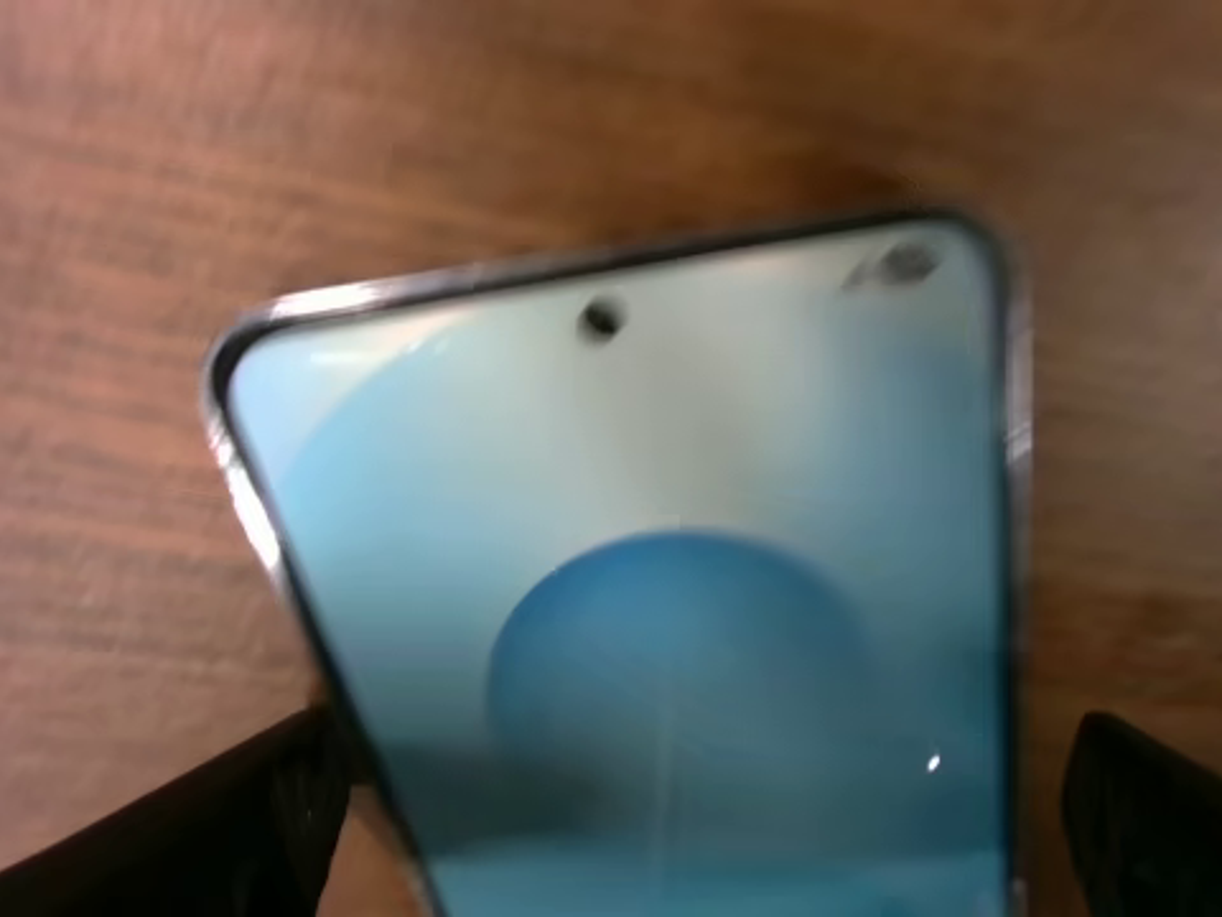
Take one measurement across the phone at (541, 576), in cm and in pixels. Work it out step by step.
Real span ≈ 7.6 cm
Opposite edges: (280, 586), (1015, 560)
Span in the image = sqrt((1015 - 280)^2 + (586 - 560)^2) = 735 px
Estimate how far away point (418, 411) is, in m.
0.073
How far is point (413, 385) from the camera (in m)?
0.072
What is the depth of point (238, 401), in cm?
7.6
